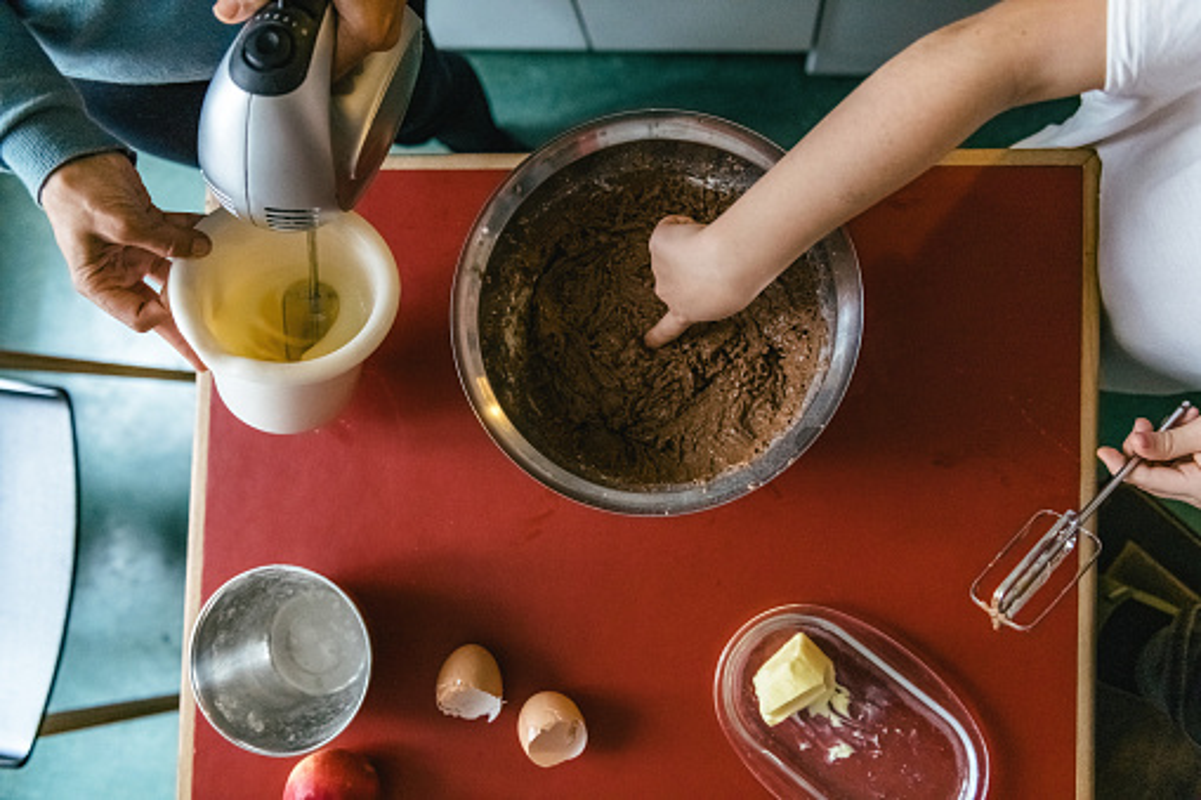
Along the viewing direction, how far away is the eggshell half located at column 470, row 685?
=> About 85.5 cm
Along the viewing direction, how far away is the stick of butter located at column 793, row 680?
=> About 86.0 cm
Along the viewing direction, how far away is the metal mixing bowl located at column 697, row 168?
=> About 85.4 cm
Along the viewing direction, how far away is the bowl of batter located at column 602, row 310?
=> About 86.8 cm
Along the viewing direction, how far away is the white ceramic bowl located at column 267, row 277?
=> About 83.3 cm
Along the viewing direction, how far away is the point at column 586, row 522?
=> About 89.8 cm
